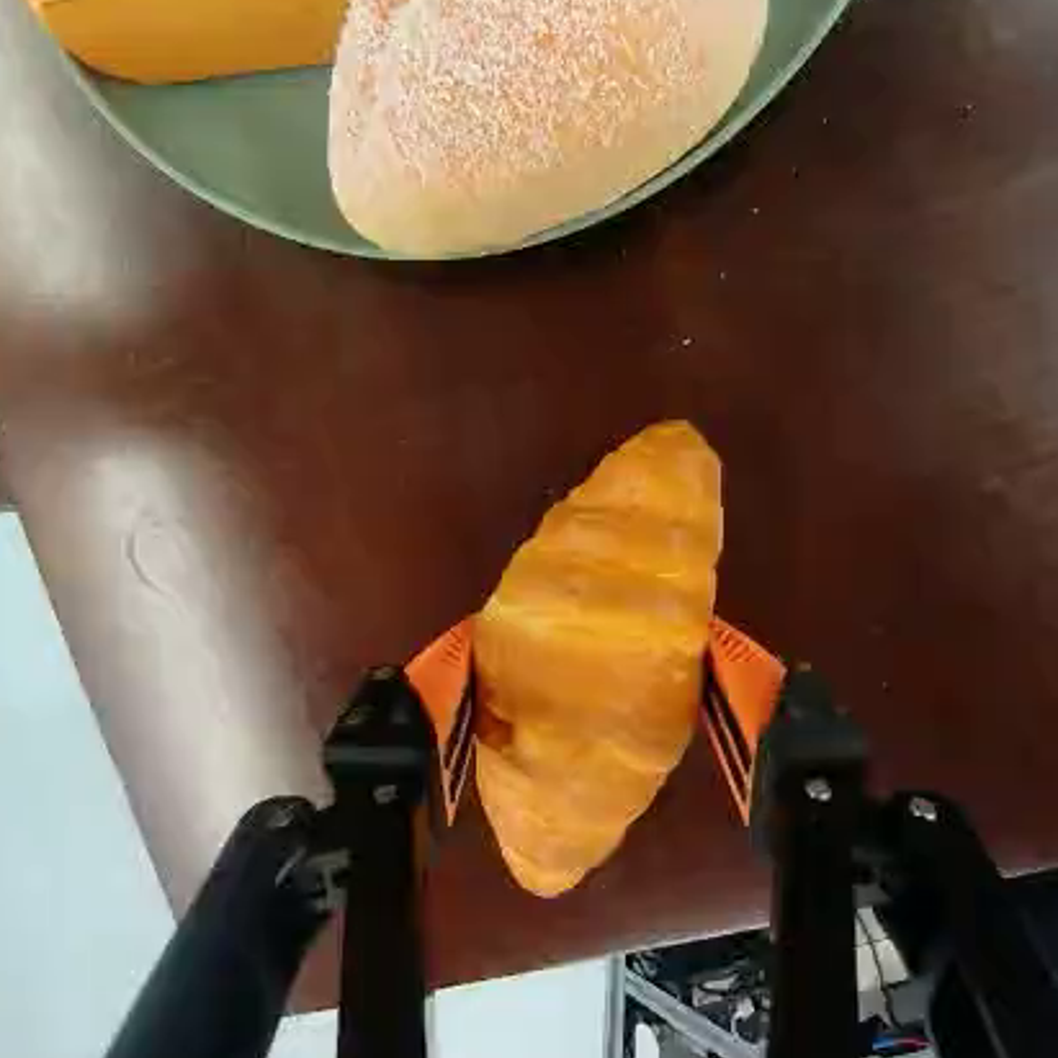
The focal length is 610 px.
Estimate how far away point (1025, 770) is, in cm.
18.9
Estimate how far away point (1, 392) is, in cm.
20.4
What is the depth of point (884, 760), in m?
0.19
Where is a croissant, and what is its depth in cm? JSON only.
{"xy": [590, 634], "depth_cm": 15.1}
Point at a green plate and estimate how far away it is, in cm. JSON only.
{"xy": [240, 142], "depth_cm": 17.7}
